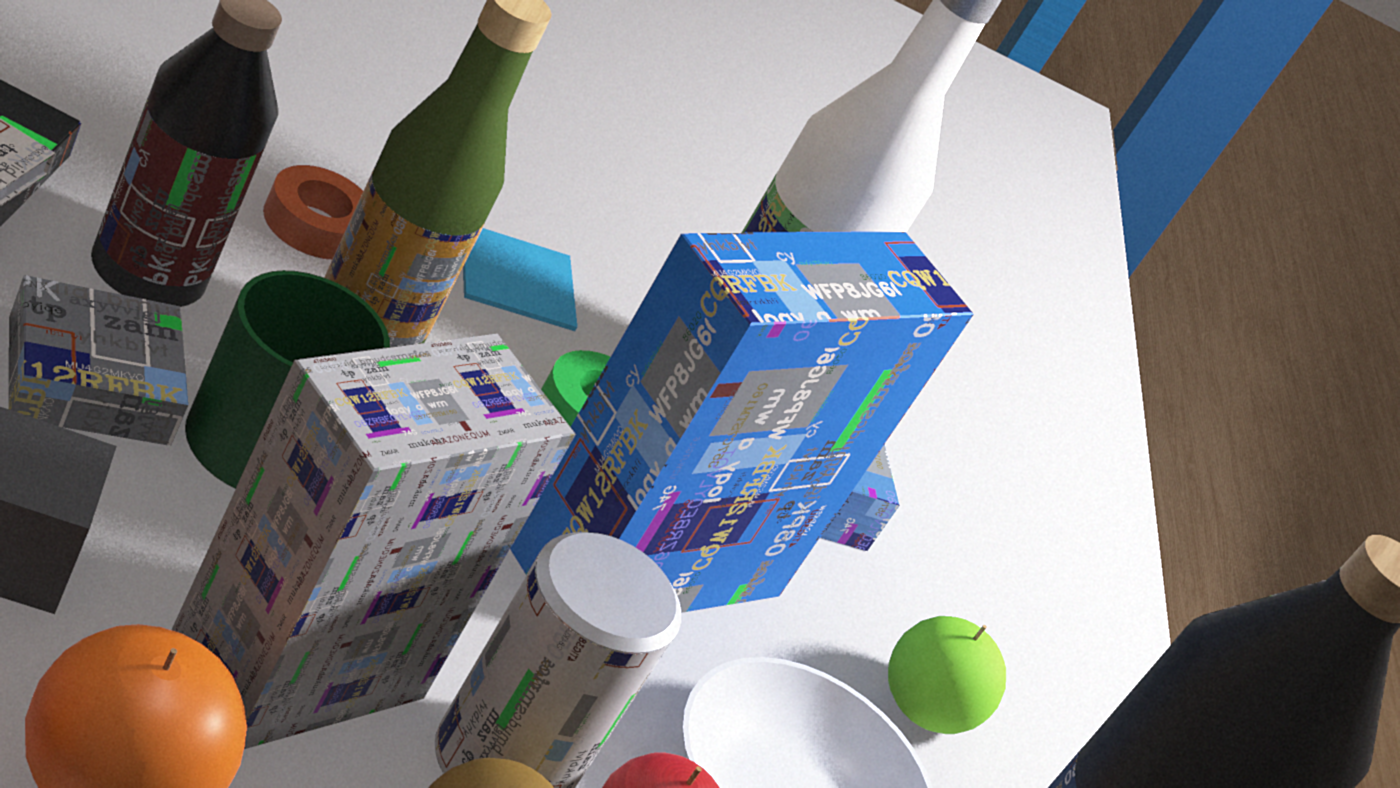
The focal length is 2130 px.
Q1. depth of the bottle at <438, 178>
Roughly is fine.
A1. 101 cm

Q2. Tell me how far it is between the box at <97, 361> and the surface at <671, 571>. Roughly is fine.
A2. 29 cm

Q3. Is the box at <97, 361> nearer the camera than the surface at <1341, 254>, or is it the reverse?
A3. the box at <97, 361>

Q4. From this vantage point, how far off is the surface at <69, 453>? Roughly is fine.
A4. 90 cm

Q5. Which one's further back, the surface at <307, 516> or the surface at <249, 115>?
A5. the surface at <249, 115>

